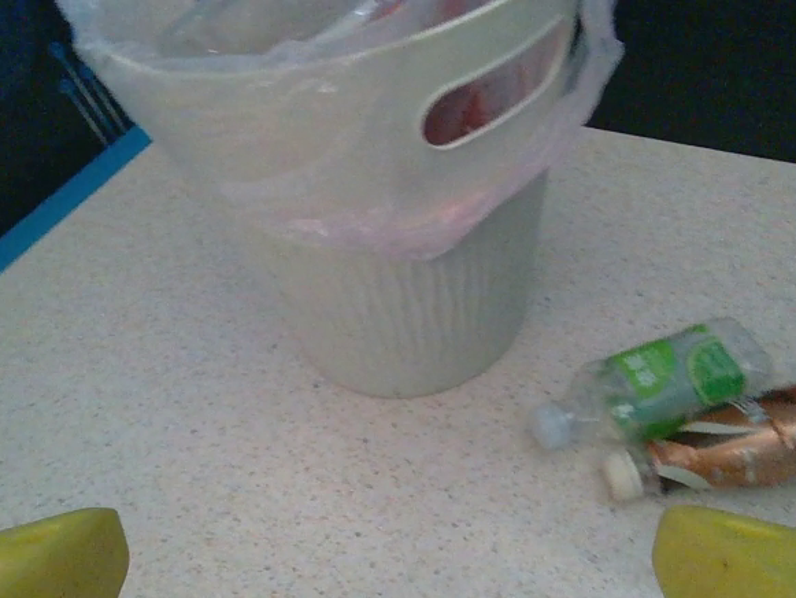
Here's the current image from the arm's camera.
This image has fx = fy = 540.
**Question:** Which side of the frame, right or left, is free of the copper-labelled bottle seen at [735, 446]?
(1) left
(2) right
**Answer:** (1)

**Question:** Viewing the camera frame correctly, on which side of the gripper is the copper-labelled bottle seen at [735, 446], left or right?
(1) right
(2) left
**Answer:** (1)

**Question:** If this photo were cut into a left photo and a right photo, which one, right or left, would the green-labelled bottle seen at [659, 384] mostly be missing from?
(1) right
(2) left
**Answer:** (2)

